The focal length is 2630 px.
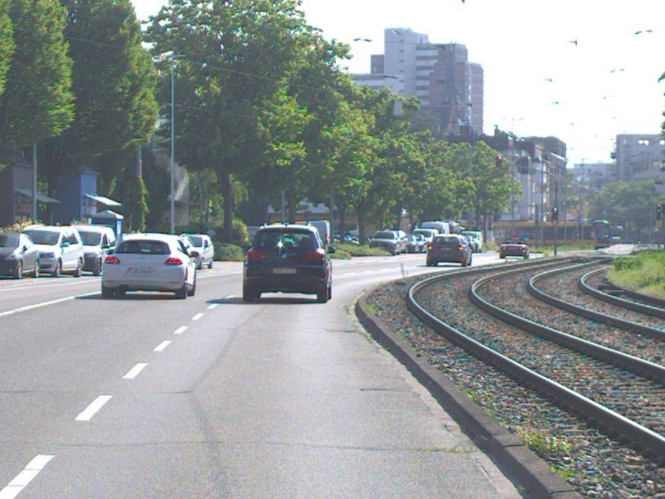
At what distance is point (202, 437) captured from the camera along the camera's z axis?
1939cm

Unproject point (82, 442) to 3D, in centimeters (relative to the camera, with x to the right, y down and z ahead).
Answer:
(-176, 136, 1860)

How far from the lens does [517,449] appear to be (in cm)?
1811

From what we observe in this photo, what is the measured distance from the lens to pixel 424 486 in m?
16.1

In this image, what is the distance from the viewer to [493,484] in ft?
53.3

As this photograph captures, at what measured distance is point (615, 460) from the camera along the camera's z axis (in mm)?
18144

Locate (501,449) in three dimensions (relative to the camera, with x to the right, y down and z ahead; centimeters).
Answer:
(121, 142, 1883)

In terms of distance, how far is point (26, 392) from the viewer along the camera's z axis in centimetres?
2407

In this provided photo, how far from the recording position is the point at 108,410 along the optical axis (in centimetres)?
2179

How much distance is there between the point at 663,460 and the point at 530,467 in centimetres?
183

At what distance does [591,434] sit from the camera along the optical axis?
20894mm

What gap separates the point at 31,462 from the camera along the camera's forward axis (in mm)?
17189

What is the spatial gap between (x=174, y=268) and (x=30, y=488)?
39153mm

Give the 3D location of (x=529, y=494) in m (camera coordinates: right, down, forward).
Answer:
(1.18, 1.45, 15.78)
